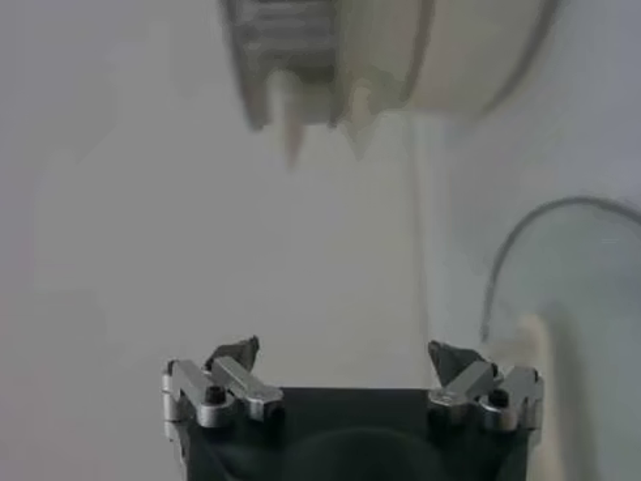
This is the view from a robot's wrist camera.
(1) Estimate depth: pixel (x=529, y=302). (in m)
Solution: 0.346 m or so.
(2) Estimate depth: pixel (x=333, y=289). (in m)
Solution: 0.623 m or so.
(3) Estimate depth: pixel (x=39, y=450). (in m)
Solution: 0.584 m or so.
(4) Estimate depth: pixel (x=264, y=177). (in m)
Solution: 0.649 m or so.
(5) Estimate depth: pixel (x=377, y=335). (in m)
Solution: 0.612 m or so.
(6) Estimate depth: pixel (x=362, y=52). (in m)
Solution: 0.275 m or so.
